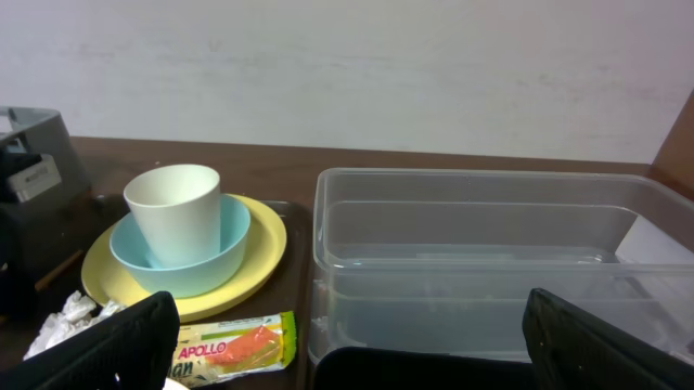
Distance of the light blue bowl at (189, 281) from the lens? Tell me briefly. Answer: 11.4 in, roughly.
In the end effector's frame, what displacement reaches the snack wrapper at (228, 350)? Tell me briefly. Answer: The fingertips need to go 3.4 in left, 5.6 in down and 4.5 in forward.
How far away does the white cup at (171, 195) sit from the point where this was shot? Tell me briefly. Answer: Around 12.7 in.
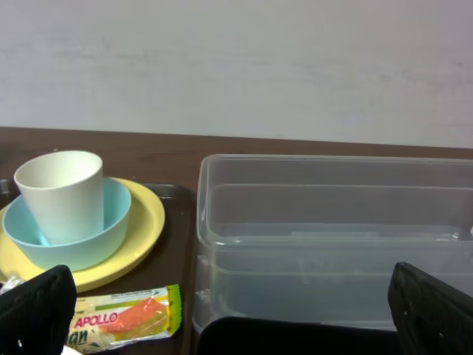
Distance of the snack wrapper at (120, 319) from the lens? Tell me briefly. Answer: 10.2 in, roughly.
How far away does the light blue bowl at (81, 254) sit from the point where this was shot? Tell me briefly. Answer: Around 11.3 in.
